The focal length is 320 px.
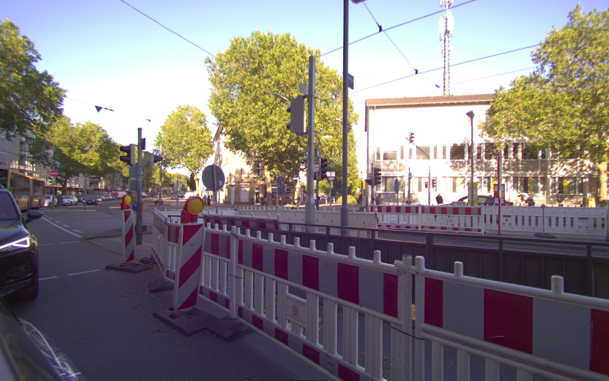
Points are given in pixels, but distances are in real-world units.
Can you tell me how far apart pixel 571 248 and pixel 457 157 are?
108 feet

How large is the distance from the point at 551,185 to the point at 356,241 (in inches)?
1400

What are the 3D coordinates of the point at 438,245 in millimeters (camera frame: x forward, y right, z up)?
(9869, 4311, -1693)

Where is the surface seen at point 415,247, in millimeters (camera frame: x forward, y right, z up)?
(9335, 3417, -1654)

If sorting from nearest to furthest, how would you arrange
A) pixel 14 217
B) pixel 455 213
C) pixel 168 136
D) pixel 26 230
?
pixel 26 230, pixel 14 217, pixel 455 213, pixel 168 136

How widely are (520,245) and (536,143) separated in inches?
955

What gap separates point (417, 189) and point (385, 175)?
4114 mm

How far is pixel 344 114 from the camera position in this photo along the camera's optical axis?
462 cm

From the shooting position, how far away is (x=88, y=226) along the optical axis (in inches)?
609

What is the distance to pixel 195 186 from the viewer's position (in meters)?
78.0

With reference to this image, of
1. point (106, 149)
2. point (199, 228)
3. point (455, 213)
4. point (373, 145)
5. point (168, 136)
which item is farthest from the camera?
point (106, 149)

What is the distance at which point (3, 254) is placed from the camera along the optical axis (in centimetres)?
383

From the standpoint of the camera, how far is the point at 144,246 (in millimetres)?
8949

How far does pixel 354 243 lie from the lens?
1000 cm

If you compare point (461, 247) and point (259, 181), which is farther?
point (259, 181)

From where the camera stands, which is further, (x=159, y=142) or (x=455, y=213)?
(x=159, y=142)

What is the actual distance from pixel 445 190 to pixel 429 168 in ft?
28.9

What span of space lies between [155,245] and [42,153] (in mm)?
68991

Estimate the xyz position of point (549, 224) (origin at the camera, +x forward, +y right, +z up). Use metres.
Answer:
(11.16, 8.81, -1.21)

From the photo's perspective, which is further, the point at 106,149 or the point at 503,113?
the point at 106,149

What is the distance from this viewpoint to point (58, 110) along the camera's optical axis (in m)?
34.8

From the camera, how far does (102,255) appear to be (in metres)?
7.87

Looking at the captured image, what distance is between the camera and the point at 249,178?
53.6 m
